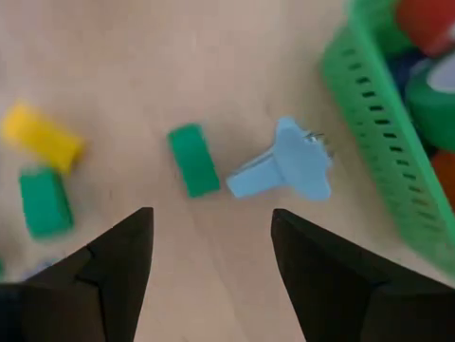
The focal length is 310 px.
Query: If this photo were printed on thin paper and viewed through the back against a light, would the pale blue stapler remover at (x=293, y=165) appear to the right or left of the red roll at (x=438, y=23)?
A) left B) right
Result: B) right
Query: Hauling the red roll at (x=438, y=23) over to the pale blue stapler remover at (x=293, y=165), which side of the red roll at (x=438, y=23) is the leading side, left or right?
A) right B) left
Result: B) left
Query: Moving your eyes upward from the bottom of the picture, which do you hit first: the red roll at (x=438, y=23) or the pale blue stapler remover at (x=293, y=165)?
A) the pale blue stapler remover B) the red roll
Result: A) the pale blue stapler remover
